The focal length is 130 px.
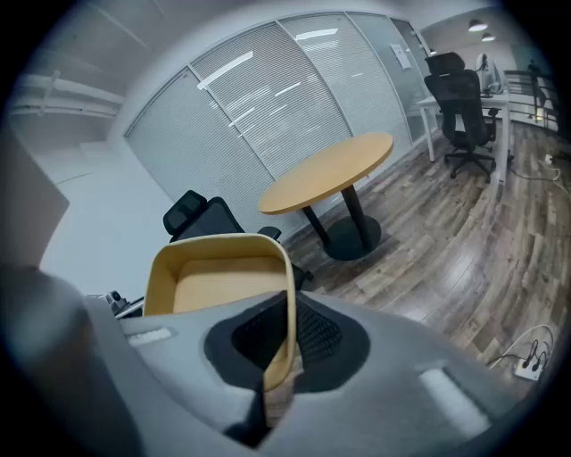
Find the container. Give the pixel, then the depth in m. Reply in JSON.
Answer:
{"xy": [219, 281], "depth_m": 0.148}

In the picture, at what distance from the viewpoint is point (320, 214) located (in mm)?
1872

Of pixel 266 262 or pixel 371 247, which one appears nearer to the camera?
pixel 266 262

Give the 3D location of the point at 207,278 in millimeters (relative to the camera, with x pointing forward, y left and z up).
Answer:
(150, 100, -66)

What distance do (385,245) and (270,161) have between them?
4.884 feet

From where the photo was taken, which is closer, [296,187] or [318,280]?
[296,187]

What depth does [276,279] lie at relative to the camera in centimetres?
13.8

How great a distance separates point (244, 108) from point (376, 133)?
4.490ft

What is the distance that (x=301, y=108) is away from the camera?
1.299 metres

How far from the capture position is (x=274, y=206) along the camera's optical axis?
79.4cm

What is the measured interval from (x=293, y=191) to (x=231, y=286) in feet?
2.363

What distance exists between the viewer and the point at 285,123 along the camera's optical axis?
1.348 m

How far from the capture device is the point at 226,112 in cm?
115.7

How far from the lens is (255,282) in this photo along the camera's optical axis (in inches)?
5.58

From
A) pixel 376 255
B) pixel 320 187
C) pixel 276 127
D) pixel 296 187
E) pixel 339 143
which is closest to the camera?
pixel 320 187

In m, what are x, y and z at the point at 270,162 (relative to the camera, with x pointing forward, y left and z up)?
(1.502, 0.186, 0.755)

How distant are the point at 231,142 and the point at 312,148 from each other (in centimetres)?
97.1

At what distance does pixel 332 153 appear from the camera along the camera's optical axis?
37.78 inches
